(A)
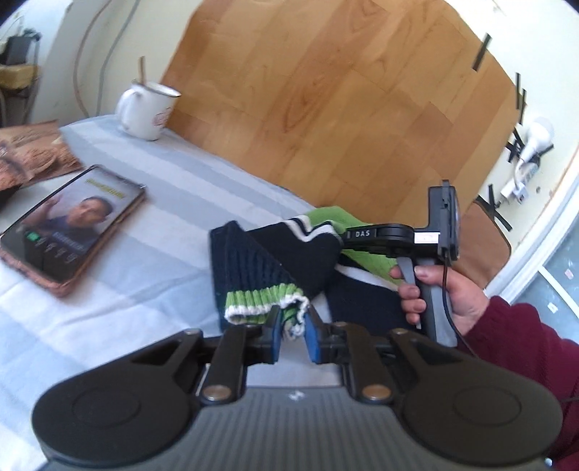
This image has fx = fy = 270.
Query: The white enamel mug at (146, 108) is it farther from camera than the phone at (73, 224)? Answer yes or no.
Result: Yes.
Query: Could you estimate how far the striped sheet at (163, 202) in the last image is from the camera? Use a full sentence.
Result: The striped sheet at (163, 202) in the last image has a depth from the camera of 0.259 metres.
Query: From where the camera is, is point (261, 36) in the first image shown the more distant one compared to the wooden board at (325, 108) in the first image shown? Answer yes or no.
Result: No.
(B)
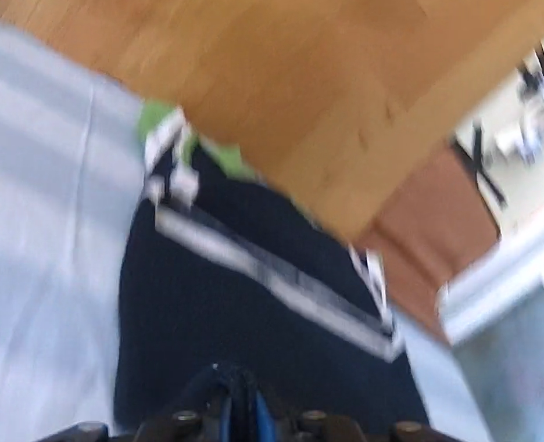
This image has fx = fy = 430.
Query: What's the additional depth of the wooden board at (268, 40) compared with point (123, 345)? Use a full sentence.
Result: Taking point (123, 345) as the reference, the wooden board at (268, 40) is farther away by 0.291 metres.
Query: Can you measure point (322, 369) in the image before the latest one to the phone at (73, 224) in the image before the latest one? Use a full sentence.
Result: A string stretched from point (322, 369) in the image before the latest one to the phone at (73, 224) in the image before the latest one would measure 0.227 metres.
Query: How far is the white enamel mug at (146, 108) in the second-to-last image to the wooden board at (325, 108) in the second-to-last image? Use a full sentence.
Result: Measured point to point, the white enamel mug at (146, 108) in the second-to-last image and the wooden board at (325, 108) in the second-to-last image are 0.318 metres apart.
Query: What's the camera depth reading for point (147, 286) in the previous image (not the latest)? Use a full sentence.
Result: The distance between the lens and point (147, 286) in the previous image (not the latest) is 0.170 metres.
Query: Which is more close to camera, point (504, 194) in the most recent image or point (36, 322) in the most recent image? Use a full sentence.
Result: Of point (504, 194) in the most recent image and point (36, 322) in the most recent image, nearest the camera position is point (36, 322) in the most recent image.
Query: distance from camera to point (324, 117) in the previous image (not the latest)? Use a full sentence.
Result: Seen from the camera, point (324, 117) in the previous image (not the latest) lies at a depth of 0.470 metres.
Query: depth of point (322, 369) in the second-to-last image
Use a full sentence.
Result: Point (322, 369) in the second-to-last image sits 0.203 metres from the camera.
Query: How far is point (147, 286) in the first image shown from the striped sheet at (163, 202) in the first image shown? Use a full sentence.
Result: The distance from point (147, 286) in the first image shown to the striped sheet at (163, 202) in the first image shown is 0.122 metres.
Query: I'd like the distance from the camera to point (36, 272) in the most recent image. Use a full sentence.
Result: In camera coordinates, point (36, 272) in the most recent image has a depth of 0.207 metres.
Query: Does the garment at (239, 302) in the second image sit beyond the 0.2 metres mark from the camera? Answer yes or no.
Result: Yes.
